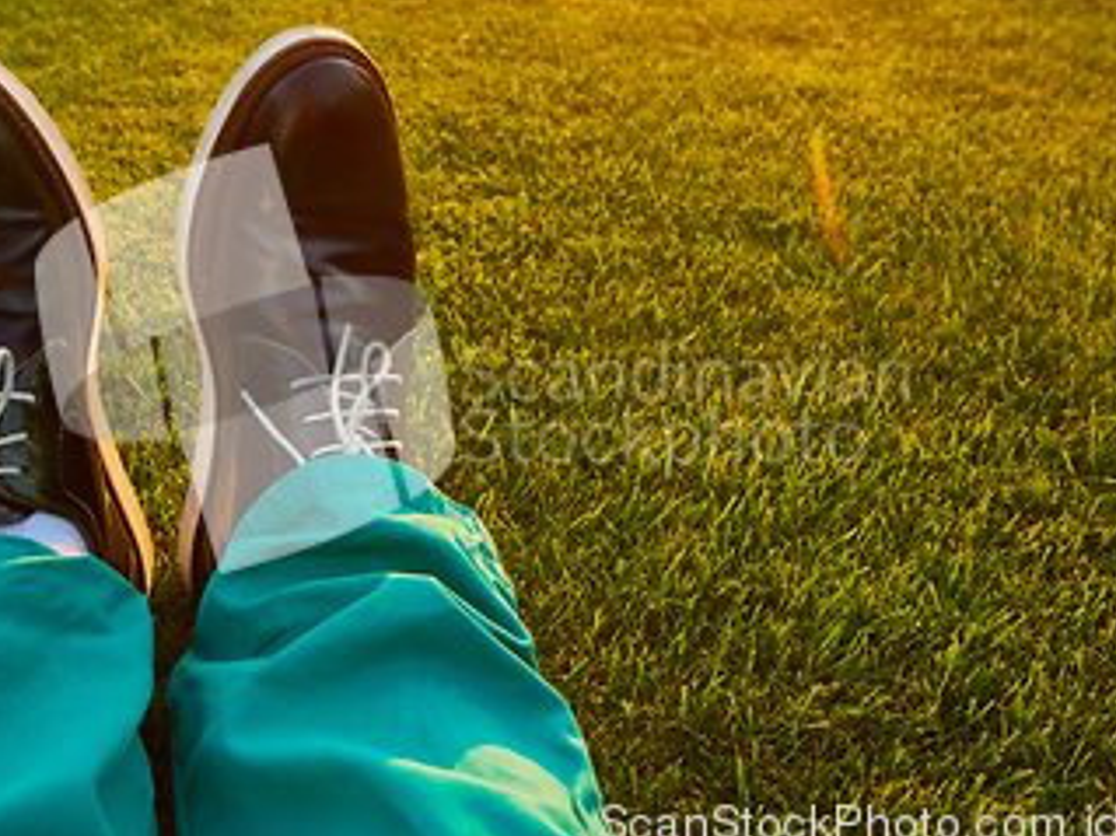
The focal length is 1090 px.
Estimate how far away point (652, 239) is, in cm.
60.3
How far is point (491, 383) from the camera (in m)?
0.519
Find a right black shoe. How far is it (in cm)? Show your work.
Location: (292, 281)
Edges: (201, 589), (320, 29)
Size in the image = sqrt((320 - 201)^2 + (589 - 29)^2) = 573 px
True size: about 26.6 cm
Depth = focal length * true size / size in the image = 1090 * 26.6 / 573 = 50.6 cm
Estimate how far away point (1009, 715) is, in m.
0.404
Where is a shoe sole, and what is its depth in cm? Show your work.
Location: (183, 232)
Edges: (183, 582), (281, 36)
Size in the image = sqrt((281 - 183)^2 + (582 - 36)^2) = 555 px
True size: about 26.2 cm
Depth = focal length * true size / size in the image = 1090 * 26.2 / 555 = 51.5 cm
